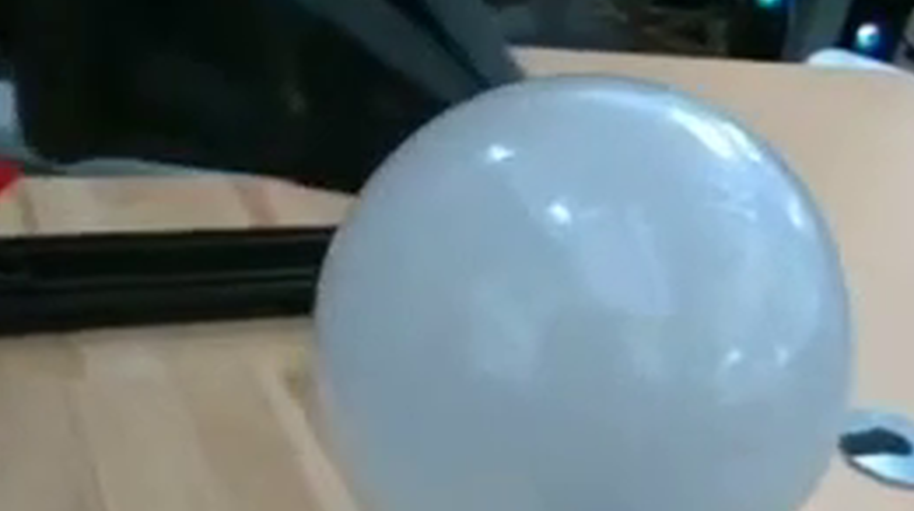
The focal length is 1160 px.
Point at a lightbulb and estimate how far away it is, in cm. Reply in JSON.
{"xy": [579, 285], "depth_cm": 11.7}
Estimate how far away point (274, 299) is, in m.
0.628
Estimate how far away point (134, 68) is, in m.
0.185
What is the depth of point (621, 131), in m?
0.125
